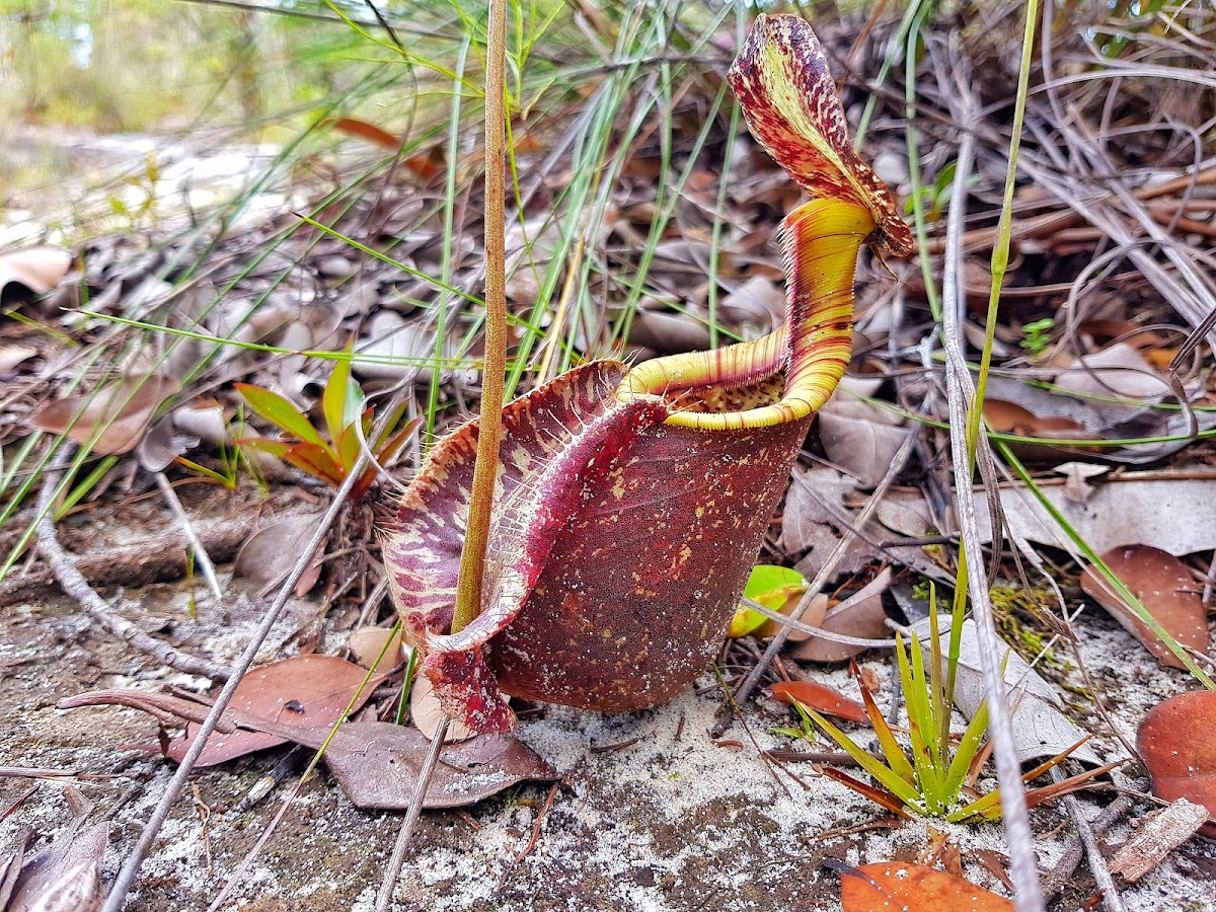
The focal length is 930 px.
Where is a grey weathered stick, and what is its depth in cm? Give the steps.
Location: (93, 598)
Edge pixels: (38, 497), (213, 679)
Apparent size = √((213 - 38)² + (679 - 497)²) = 252 px
Real size ≈ 6.6 cm
Distance = focal length × real size / apparent size = 930 × 6.6 / 252 = 24.4 cm
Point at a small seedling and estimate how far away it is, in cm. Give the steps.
Location: (931, 744)
Edge pixels: (851, 669), (1034, 805)
Apparent size = √((1034 - 851)² + (805 - 669)²) = 228 px
Real size ≈ 4.4 cm
Distance = focal length × real size / apparent size = 930 × 4.4 / 228 = 17.9 cm
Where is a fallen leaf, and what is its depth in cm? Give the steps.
Location: (372, 753)
Edge pixels: (62, 701), (554, 778)
Apparent size = √((554 - 62)² + (778 - 701)²) = 498 px
Real size ≈ 10.5 cm
Distance = focal length × real size / apparent size = 930 × 10.5 / 498 = 19.6 cm
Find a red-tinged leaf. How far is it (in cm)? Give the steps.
Location: (285, 703)
Edge pixels: (170, 756), (382, 674)
Apparent size = √((382 - 170)² + (756 - 674)²) = 227 px
Real size ≈ 5.2 cm
Distance = focal length × real size / apparent size = 930 × 5.2 / 227 = 21.3 cm
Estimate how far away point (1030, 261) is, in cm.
34.5
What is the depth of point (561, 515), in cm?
17.1
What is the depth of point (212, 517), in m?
0.287
